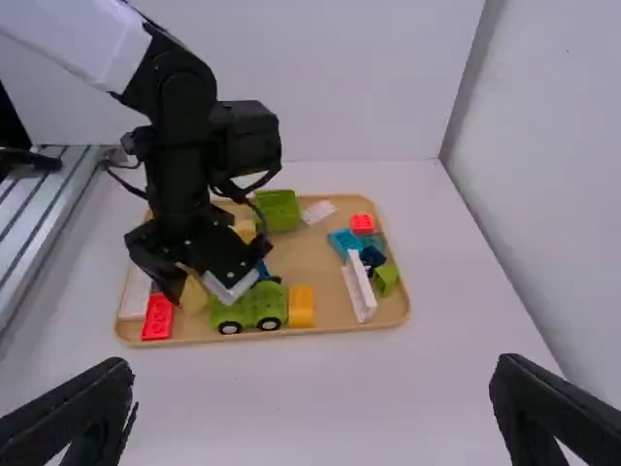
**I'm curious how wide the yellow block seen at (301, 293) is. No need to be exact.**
Something like 0.03 metres.

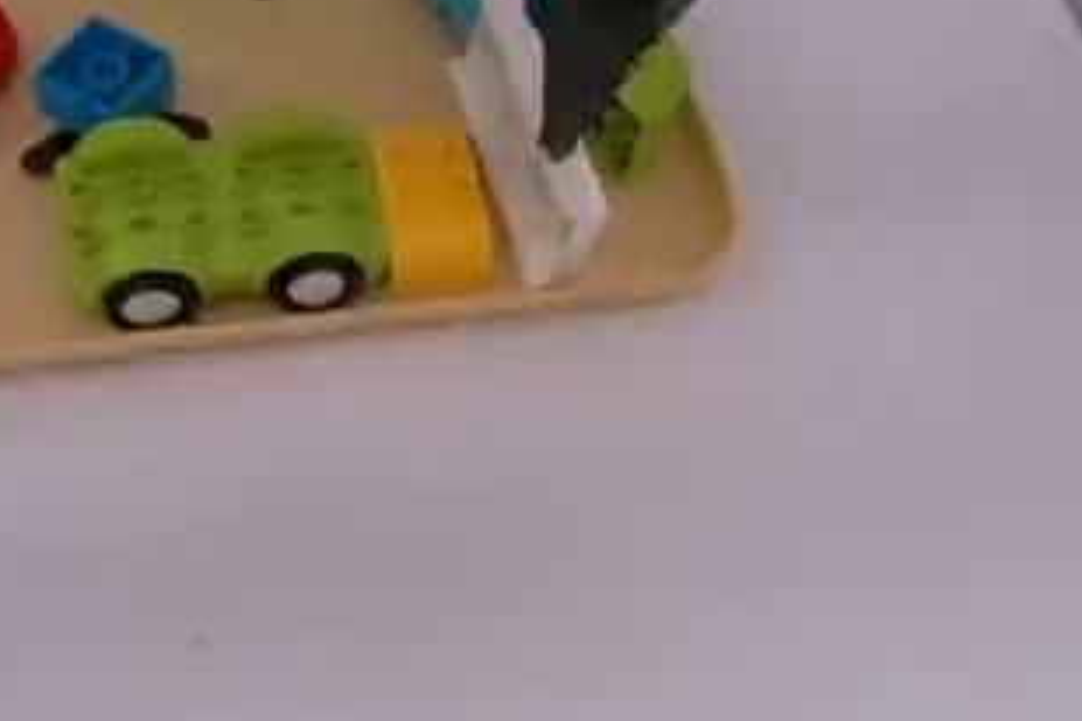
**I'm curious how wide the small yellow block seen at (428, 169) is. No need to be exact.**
Something like 0.03 metres.

